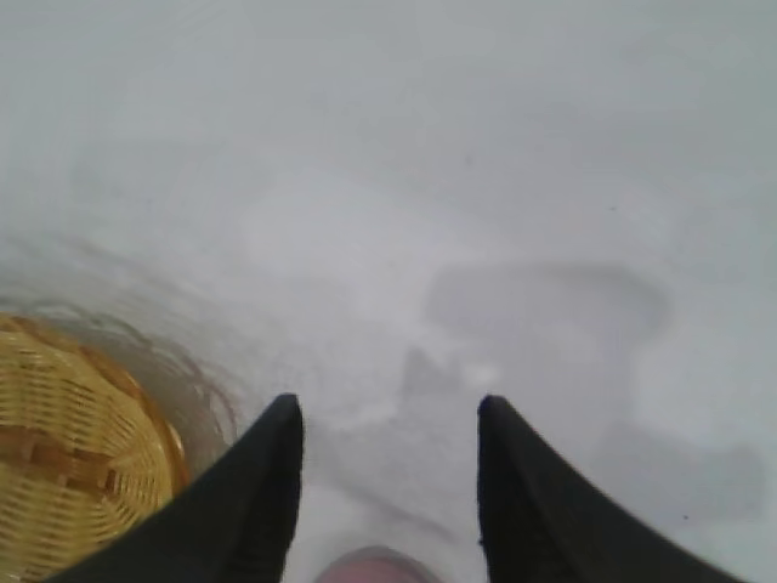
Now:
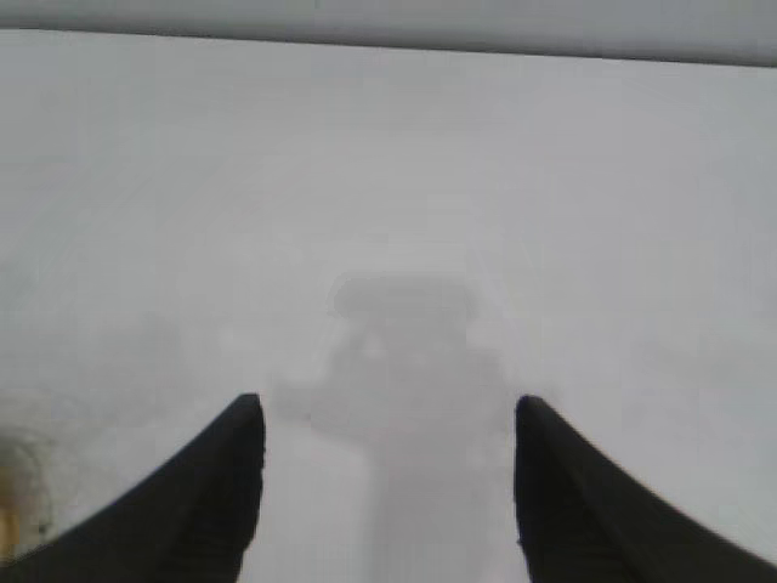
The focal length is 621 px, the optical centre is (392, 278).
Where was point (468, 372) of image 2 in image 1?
out of view
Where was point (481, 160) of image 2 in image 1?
out of view
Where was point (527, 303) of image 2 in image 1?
out of view
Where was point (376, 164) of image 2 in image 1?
out of view
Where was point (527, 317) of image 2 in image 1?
out of view
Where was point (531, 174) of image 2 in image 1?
out of view
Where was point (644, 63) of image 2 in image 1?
out of view
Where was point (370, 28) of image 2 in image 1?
out of view
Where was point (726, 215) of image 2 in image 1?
out of view
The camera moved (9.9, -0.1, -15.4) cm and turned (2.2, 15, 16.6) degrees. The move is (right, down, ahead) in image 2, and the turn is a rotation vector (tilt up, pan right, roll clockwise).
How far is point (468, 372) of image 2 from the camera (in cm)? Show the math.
Match in image 1: out of view, so can't triangulate
Depth: about 40.9 cm
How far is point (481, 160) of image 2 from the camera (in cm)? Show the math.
Match in image 1: out of view, so can't triangulate
Depth: about 43.1 cm
